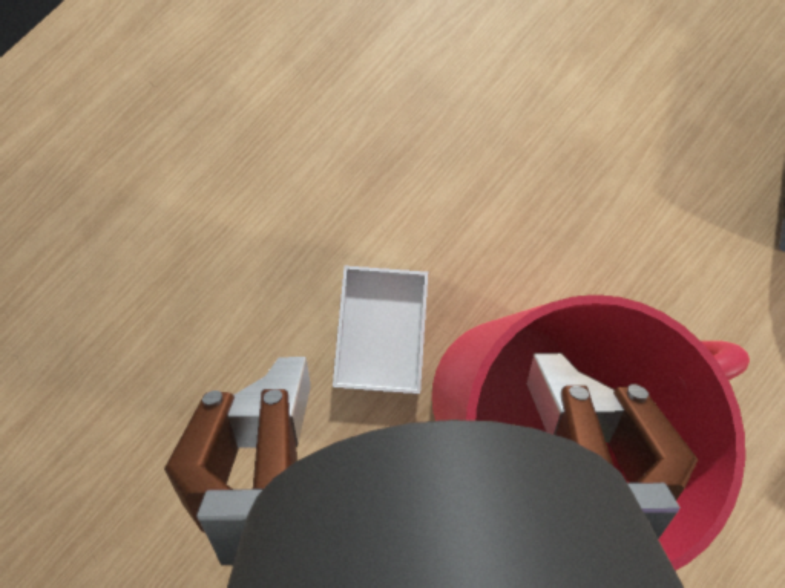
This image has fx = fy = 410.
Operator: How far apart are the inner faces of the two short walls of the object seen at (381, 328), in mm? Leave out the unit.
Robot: 66
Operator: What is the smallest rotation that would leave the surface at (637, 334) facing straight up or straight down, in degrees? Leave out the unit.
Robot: 90
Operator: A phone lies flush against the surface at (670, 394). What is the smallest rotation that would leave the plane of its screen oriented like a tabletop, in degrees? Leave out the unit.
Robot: 90
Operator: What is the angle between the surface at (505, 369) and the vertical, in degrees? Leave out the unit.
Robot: 90
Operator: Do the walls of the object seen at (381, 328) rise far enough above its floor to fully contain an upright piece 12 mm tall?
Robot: No.
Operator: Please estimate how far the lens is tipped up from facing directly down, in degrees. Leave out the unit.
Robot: 8
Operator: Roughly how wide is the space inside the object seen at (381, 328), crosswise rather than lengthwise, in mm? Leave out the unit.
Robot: 46
